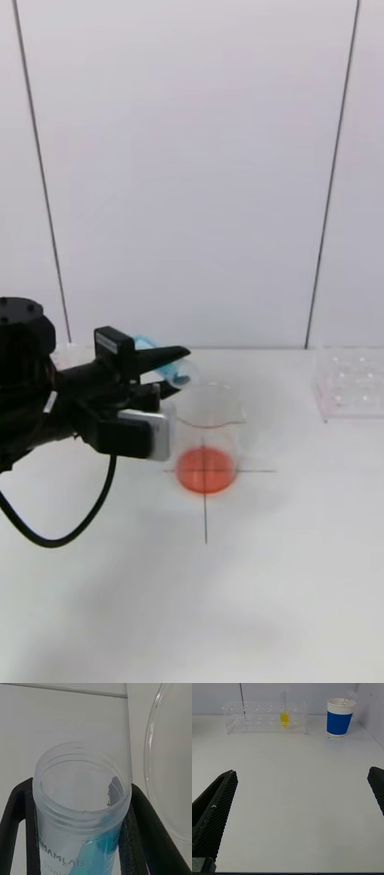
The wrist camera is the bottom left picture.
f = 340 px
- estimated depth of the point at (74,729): 0.44m
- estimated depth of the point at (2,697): 0.41m
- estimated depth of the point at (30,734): 0.41m
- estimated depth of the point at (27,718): 0.42m
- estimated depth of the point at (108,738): 0.45m
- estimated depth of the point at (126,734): 0.46m
